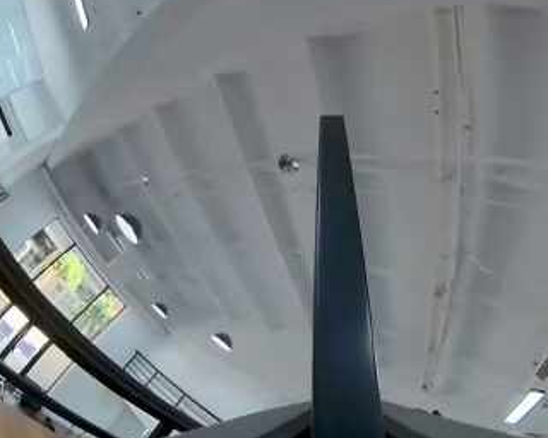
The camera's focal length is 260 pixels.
Prompt: Give the depth of pixel (372, 136) relative to the camera. (in feet) Roughly is fine. Return JSON.
Response: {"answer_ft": 8}

Prompt: Give the depth of pixel (506, 180) relative to the camera. (in feet) Roughly is fine. Return JSON.
Response: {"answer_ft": 6}

Prompt: Give the depth of pixel (370, 79) relative to the camera. (in feet) Roughly is fine. Return JSON.
Response: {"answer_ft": 7}

Prompt: Give the depth of pixel (288, 69) relative to the camera. (in feet) Roughly is fine. Return JSON.
Response: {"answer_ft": 9}

Prompt: Give the depth of pixel (386, 331) relative to the camera. (in feet) Roughly is fine. Return JSON.
Response: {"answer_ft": 13}

